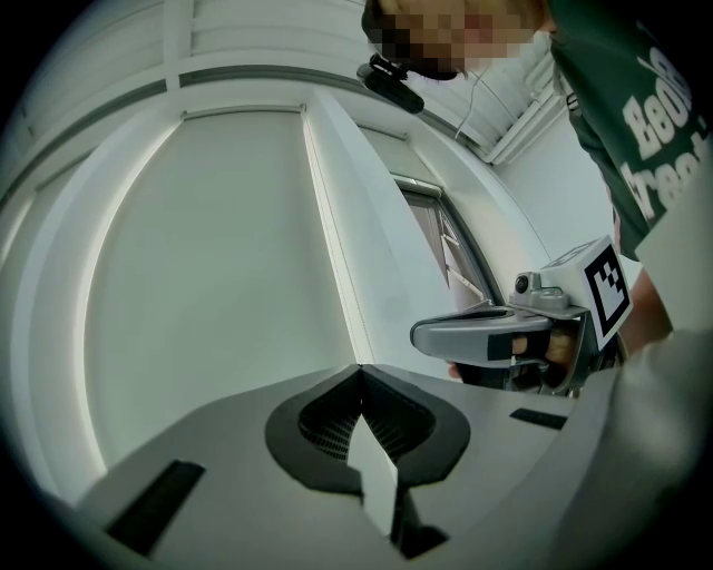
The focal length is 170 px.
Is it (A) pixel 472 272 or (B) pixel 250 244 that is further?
(A) pixel 472 272

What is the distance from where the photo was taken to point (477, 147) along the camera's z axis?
1275 millimetres

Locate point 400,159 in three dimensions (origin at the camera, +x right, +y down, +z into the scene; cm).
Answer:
(24.9, -73.0, 83.6)

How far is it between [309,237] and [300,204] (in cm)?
12.8

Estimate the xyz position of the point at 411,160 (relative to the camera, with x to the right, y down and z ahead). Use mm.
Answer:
(336, -775, 889)

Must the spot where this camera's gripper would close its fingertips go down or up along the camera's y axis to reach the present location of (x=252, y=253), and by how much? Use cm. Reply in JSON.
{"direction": "up", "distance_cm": 12.8}

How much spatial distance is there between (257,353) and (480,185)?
1116mm

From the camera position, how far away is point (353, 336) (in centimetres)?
34.9

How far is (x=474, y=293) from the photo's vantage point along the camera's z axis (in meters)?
0.770

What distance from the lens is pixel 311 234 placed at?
0.432m

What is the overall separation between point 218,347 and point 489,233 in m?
1.094

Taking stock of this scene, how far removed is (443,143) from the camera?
779 millimetres

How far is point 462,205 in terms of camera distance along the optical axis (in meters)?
0.790

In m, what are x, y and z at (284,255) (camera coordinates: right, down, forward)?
(-0.179, -0.070, 0.389)

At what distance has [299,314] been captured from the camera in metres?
0.349

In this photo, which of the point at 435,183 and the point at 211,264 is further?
the point at 435,183

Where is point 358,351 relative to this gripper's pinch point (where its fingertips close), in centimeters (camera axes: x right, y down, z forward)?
(-0.7, 8.7, 22.8)

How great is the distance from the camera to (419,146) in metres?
0.937

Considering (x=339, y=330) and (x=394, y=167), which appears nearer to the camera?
(x=339, y=330)

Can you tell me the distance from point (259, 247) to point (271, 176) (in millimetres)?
291

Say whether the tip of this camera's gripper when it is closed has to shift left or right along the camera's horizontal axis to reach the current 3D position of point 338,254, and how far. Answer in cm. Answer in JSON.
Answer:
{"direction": "left", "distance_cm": 5.3}

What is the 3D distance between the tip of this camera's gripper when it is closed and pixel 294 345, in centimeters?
26.3

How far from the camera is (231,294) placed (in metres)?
0.315

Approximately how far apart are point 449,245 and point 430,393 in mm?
972

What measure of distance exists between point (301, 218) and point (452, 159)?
946 mm
